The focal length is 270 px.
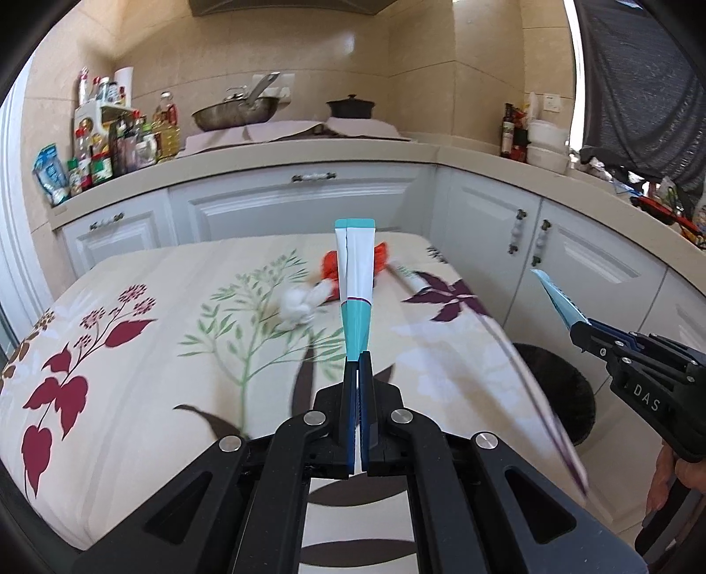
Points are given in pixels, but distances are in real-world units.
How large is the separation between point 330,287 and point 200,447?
0.199 meters

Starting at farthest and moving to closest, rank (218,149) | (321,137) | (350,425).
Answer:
(321,137) → (218,149) → (350,425)

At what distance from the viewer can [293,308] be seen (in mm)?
260

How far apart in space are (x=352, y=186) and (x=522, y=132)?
738 mm

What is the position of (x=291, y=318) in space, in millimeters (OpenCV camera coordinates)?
(-65, 21, 263)

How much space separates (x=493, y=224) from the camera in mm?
660

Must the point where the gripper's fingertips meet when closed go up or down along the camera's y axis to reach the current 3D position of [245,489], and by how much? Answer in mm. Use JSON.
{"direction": "down", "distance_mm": 20}

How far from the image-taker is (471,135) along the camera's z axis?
84.8 cm

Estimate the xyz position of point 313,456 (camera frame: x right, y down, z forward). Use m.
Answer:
(-0.013, 0.046, 0.068)

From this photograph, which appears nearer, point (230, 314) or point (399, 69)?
point (230, 314)

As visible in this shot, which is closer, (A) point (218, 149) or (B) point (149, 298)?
(B) point (149, 298)

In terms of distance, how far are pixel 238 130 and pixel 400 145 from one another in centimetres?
49.9

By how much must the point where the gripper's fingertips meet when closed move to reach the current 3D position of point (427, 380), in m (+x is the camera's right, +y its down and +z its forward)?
(0.062, 0.039, 0.092)

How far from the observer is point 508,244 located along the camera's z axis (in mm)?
629

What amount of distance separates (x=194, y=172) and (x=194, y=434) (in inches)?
24.14

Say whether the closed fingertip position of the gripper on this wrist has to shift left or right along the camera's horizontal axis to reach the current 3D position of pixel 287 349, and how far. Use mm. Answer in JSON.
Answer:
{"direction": "left", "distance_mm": 66}

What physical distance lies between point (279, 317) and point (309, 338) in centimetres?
5.1

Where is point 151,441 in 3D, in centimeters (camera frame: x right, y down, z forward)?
(-16.6, 11.6, 14.6)

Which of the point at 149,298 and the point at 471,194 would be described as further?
the point at 471,194

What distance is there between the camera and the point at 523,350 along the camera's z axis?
1.674 feet

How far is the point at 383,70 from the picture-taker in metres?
1.005

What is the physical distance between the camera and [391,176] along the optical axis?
0.762 metres

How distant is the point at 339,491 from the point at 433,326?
19.5 cm

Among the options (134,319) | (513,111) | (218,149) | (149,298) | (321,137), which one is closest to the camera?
(134,319)

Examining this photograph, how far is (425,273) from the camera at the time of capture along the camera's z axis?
386 mm

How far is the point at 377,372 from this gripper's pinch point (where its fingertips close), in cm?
10.7

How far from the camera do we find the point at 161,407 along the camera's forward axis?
0.176 metres
